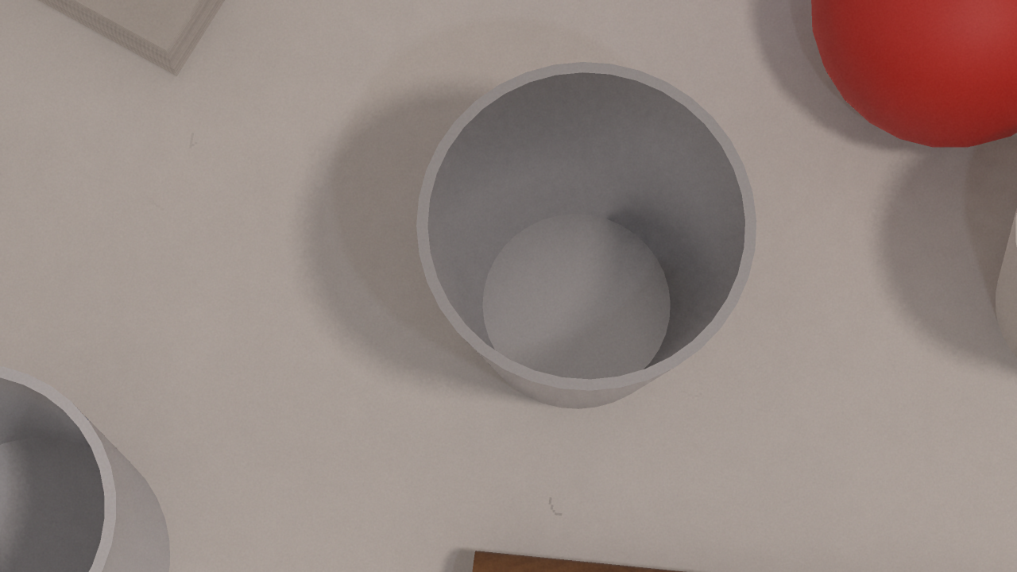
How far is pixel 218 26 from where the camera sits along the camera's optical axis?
74.0cm

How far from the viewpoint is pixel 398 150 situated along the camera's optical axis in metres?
0.730

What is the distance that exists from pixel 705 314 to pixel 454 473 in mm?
105

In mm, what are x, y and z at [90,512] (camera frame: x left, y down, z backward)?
(125, 68, -700)

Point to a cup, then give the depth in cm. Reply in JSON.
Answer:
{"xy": [585, 230], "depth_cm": 72.0}

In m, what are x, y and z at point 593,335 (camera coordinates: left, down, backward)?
(-0.026, 0.015, -0.712)

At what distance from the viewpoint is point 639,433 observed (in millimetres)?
709

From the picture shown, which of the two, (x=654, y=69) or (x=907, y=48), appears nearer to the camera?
(x=907, y=48)

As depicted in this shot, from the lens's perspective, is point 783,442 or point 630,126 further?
point 783,442

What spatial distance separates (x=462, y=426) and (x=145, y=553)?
4.28 inches

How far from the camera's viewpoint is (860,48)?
2.222 ft

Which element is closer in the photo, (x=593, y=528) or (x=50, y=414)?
(x=50, y=414)

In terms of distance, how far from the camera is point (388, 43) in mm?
739

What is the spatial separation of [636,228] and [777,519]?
0.098 metres

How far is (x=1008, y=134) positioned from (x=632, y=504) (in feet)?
0.514

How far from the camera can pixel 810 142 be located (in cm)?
73.1

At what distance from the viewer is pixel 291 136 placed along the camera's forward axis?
73.2cm

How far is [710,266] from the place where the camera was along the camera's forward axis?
661 mm
